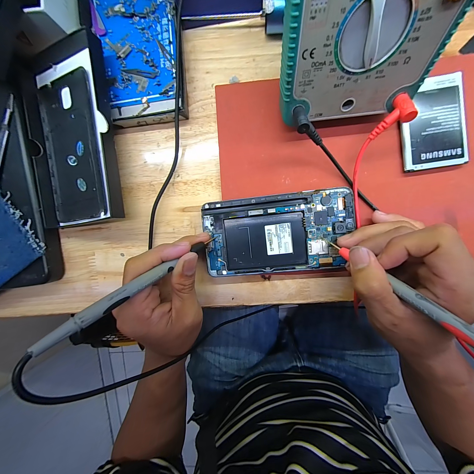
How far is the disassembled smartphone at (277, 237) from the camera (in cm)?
20.8
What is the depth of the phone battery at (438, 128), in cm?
18.7
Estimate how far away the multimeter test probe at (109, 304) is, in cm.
16.1
